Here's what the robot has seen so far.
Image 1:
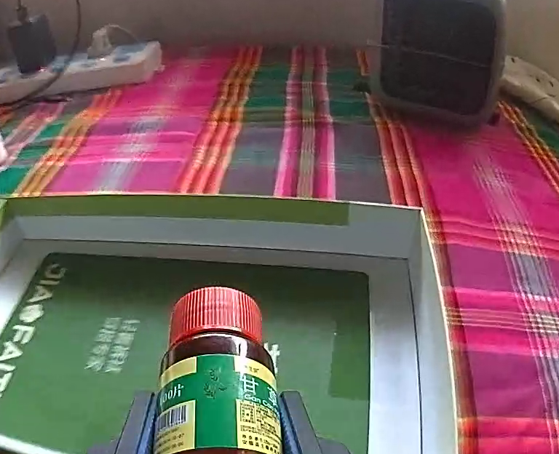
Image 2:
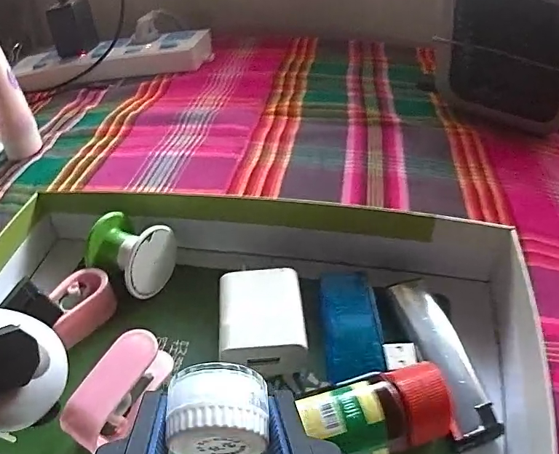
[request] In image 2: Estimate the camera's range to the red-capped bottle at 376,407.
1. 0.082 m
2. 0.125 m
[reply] 2
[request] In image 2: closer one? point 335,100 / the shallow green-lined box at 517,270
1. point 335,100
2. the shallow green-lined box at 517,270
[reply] 2
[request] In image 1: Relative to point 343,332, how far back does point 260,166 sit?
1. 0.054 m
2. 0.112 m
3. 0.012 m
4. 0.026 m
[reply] 2
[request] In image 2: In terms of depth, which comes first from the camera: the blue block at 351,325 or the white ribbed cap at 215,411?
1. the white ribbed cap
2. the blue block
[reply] 1
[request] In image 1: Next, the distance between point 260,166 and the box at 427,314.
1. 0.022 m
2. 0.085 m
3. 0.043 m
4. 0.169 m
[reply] 4
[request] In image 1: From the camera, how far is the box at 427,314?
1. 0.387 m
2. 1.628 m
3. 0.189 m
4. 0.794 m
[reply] 3
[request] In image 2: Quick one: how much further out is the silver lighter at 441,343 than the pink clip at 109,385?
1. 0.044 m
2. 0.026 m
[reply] 2
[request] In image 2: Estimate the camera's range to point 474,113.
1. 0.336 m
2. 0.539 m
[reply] 1
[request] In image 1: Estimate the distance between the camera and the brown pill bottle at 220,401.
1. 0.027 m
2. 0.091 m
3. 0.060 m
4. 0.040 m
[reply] 2
